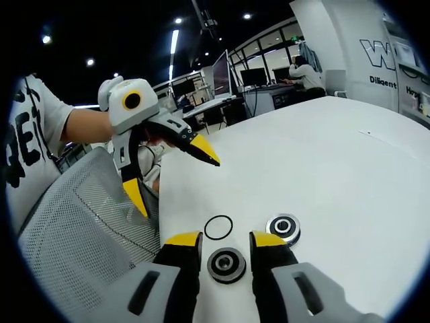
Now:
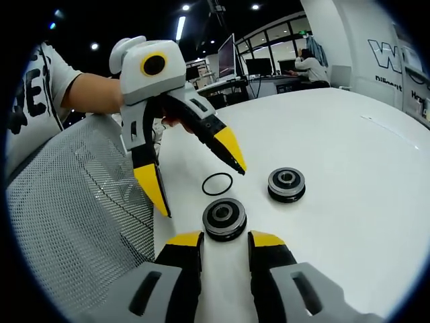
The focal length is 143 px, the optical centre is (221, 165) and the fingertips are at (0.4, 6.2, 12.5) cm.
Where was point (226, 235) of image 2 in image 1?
[229, 280]
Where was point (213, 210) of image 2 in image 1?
[217, 260]
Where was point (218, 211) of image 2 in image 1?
[221, 261]
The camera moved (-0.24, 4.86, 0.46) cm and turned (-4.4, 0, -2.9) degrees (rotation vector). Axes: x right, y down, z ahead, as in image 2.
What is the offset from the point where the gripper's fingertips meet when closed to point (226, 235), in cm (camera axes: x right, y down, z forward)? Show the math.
Match in image 1: (229, 280)
Lens distortion: too large to triangulate
Depth ~ 11.6 cm
Right of the camera ~ 0.5 cm
Down from the camera ~ 6.2 cm
Offset = (right, down, depth) - fingertips = (0.5, 6.2, 11.6) - (0.4, 6.2, 12.5) = (0.1, 0.0, -0.9) cm
Would closing now pinch that exact spot? yes
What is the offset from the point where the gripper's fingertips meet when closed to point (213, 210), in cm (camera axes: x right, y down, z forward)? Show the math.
Match in image 1: (217, 260)
Lens distortion: too large to triangulate
Depth ~ 13.5 cm
Right of the camera ~ -0.7 cm
Down from the camera ~ 4.4 cm
Offset = (right, down, depth) - fingertips = (-0.7, 4.4, 13.5) - (0.4, 6.2, 12.5) = (-1.1, -1.8, 1.0) cm
Would closing now pinch that exact spot? maybe
